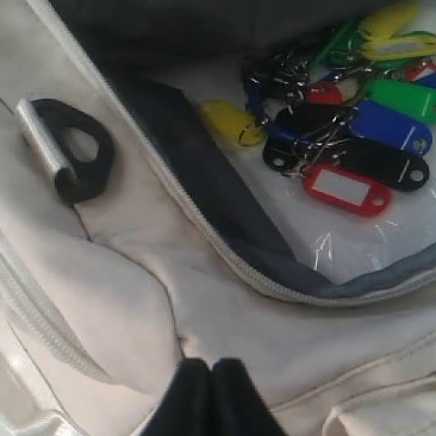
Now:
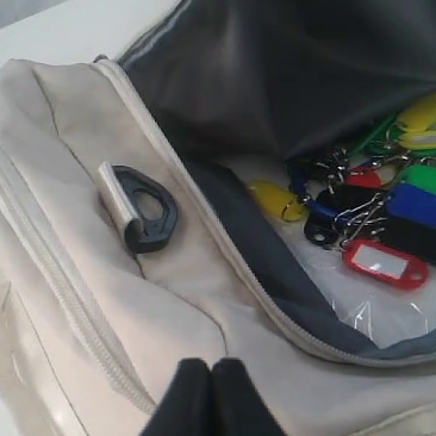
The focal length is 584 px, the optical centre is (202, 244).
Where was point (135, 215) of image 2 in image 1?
[63, 162]
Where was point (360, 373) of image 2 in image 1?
[317, 317]
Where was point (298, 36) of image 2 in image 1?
out of view
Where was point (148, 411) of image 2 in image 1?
[97, 376]
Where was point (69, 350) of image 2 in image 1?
[7, 318]
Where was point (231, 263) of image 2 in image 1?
[178, 208]
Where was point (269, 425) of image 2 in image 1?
on the gripper
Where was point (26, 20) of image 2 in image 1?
out of view
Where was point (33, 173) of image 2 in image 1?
out of view
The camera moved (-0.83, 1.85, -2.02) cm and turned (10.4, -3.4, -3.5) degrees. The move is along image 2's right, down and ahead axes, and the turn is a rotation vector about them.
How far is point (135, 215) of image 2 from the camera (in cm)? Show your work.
Match in image 1: (63, 162)
Lens distortion: small
Without the rotation = (63, 162) rotated by (-10.4, 3.4, 3.5) degrees = (102, 262)
Shift in y = 262 - 215 = 47 px
Pixels from centre = 262 - 244 = 18 px
Depth = (focal length * move down - pixels from centre * move ahead) / shift = (584 * 1.85 - 18 * (-2.02)) / 47 = (1080.4 - (-36.36)) / 47 = 1116.76 / 47 = 23.8 cm
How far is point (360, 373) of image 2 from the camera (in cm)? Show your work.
Match in image 1: (317, 317)
Lens distortion: small
Without the rotation = (317, 317) rotated by (-10.4, 3.4, 3.5) degrees = (351, 439)
Shift in y = 439 - 373 = 66 px
Pixels from centre = 439 - 244 = 195 px
Depth = (focal length * move down - pixels from centre * move ahead) / shift = (584 * 1.85 - 195 * (-2.02)) / 66 = (1080.4 - (-393.9)) / 66 = 1474.3 / 66 = 22.3 cm
